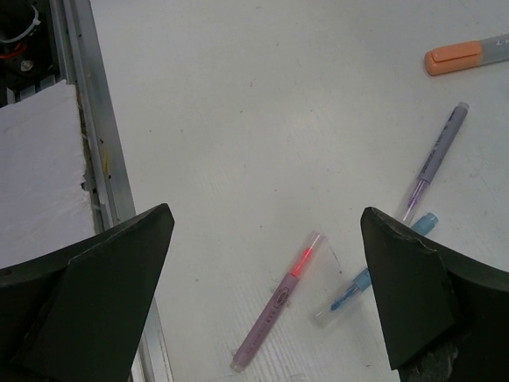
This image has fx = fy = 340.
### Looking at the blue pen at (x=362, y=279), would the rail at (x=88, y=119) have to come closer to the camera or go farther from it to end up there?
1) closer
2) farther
1

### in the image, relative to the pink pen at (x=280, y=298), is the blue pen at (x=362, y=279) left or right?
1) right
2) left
1

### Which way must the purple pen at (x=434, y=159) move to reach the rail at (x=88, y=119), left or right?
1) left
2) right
1

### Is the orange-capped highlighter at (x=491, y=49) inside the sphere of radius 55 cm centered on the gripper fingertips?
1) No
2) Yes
2

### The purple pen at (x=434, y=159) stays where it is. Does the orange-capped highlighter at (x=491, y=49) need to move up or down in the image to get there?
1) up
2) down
2

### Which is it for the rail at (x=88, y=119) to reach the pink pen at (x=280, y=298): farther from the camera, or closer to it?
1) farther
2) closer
2

